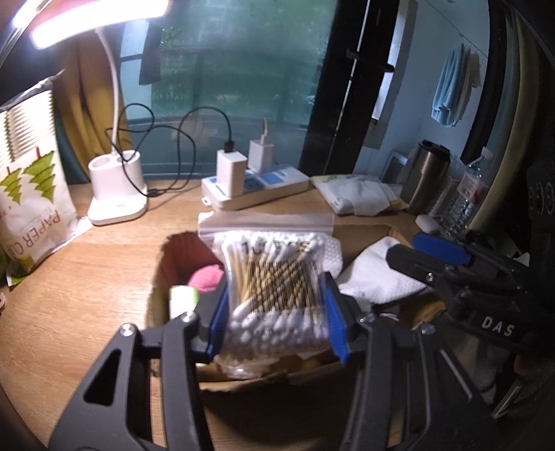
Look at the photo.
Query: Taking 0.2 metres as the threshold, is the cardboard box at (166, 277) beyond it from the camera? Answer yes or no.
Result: no
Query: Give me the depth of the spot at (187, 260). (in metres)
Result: 0.190 metres
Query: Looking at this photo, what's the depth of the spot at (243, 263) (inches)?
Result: 4.0 inches
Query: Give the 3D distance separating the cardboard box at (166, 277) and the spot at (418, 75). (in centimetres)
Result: 262.4 centimetres
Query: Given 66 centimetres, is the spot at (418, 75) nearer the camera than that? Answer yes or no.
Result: no
